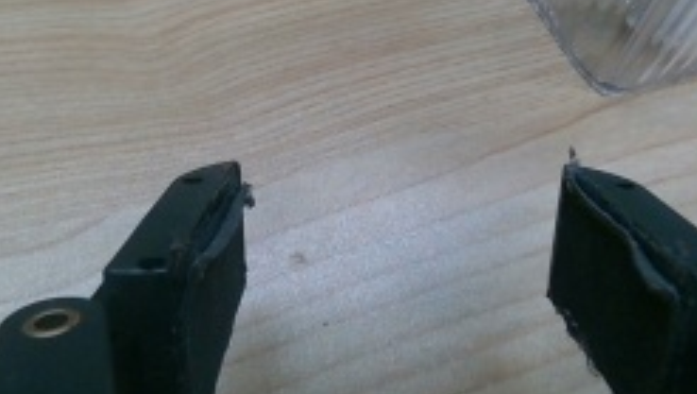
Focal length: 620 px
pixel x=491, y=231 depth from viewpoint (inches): 5.2
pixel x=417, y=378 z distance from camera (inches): 4.6
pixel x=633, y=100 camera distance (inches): 6.0
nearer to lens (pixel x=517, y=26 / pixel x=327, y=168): pixel x=327, y=168
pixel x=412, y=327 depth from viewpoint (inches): 4.8
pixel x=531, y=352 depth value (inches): 4.7
